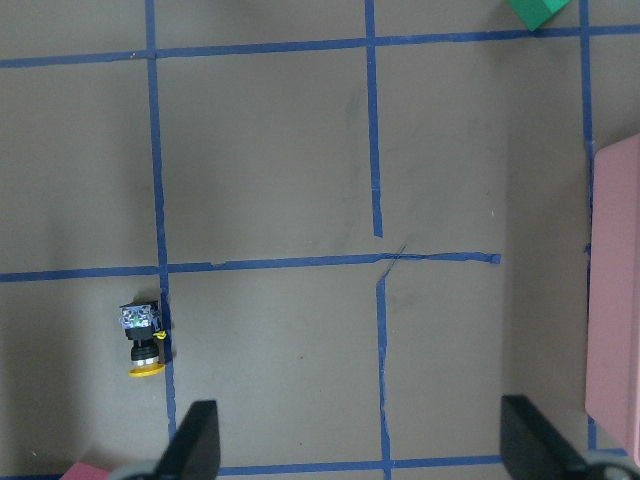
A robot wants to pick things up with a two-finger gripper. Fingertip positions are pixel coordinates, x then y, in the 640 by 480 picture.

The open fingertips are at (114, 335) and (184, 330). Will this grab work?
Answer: Yes

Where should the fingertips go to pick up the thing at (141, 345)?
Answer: [[125, 339], [176, 330]]

